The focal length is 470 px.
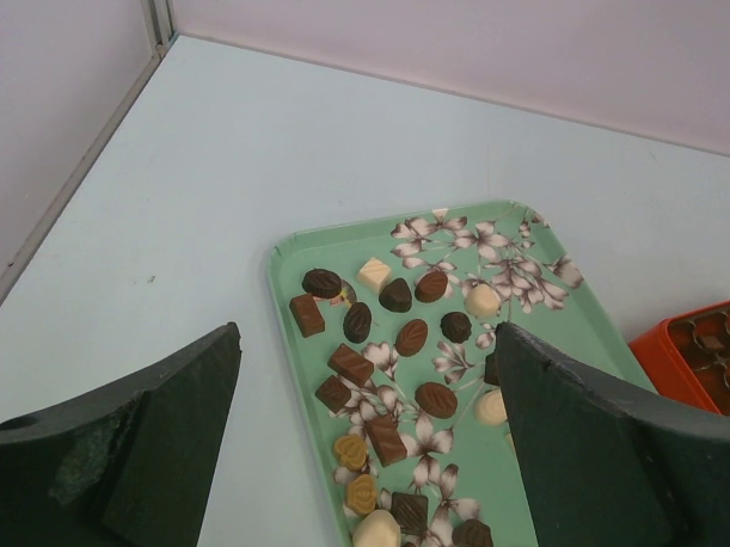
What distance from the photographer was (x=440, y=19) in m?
0.595

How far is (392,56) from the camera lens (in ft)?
2.116

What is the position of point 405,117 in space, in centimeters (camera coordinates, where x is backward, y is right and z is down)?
(-60.5, 5.3, -20.2)

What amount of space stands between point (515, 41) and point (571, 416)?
631 mm

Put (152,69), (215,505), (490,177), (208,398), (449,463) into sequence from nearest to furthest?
(208,398), (215,505), (449,463), (490,177), (152,69)

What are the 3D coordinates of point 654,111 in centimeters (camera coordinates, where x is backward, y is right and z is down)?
(-65.8, 41.4, -23.2)

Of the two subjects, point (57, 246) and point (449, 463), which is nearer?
point (449, 463)

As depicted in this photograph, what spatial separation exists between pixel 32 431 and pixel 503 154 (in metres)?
0.598

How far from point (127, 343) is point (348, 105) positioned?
0.391 meters

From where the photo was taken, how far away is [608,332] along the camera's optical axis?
0.445 m

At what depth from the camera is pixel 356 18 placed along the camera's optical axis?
23.96 inches

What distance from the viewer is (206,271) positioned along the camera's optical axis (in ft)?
1.398

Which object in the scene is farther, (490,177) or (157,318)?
(490,177)

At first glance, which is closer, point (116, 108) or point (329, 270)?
point (329, 270)

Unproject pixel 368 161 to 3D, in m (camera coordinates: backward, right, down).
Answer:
(-0.545, 0.004, -0.130)

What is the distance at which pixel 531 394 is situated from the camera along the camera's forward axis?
0.377 feet

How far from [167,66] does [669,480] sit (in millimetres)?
662

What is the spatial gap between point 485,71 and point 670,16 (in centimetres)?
22.2

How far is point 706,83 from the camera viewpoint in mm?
615

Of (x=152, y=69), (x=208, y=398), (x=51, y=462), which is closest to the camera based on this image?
(x=51, y=462)

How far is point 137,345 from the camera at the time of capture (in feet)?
1.237

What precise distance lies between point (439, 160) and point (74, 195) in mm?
393

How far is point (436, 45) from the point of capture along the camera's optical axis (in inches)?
24.59
